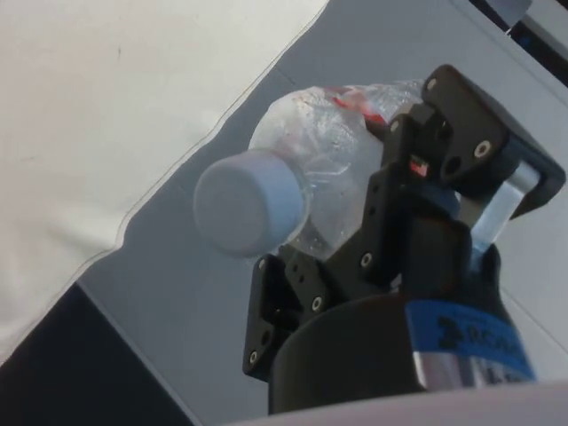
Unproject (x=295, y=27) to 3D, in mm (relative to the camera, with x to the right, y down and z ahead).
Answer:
(14, -253, 701)

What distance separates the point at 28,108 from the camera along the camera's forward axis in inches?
18.04

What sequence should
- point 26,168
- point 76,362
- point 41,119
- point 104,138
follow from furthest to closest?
point 76,362, point 104,138, point 26,168, point 41,119

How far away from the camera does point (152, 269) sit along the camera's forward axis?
1447mm

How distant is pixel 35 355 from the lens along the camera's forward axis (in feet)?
4.38

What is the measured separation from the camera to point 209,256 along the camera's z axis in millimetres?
1413

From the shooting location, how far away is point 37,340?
1349 mm

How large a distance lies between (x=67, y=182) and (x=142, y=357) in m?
0.98

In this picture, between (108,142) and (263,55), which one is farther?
(263,55)

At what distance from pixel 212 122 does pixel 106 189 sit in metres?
0.17

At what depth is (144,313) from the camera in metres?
1.46

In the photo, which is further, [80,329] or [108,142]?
[80,329]

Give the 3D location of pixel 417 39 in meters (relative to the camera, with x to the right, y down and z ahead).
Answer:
(0.303, -0.421, 1.247)

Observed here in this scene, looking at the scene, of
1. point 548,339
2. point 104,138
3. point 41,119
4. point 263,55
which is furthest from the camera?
point 548,339

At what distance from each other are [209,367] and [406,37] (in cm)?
95.6

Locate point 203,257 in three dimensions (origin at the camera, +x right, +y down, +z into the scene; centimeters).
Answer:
(-21.5, 9.2, 141.7)

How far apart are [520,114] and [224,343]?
35.62 inches

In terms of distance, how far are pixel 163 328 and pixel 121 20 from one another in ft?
3.64

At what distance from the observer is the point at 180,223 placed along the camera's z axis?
1427 millimetres

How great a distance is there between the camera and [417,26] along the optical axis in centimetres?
124.5

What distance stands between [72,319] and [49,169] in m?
0.99

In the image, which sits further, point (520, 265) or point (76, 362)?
point (76, 362)

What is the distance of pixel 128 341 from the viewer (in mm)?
1472
